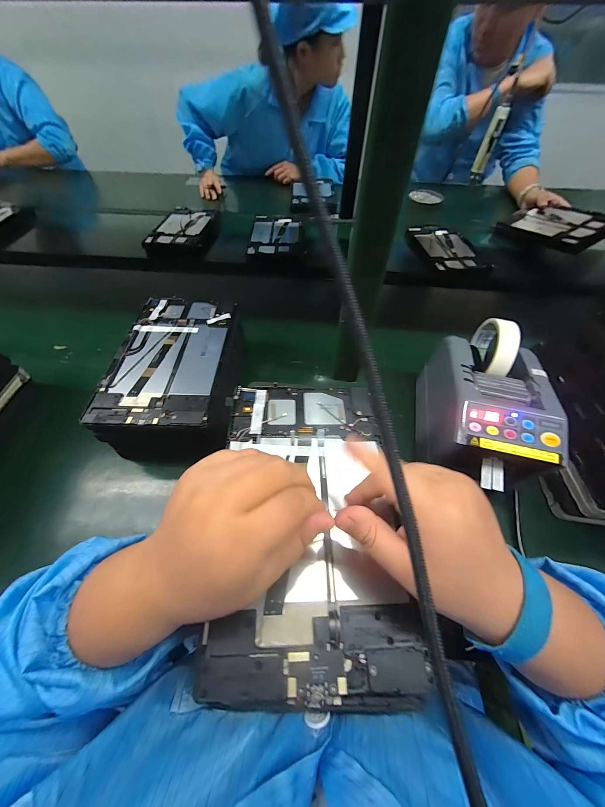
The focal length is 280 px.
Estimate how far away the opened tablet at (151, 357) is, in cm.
38.7
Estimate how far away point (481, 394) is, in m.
0.297
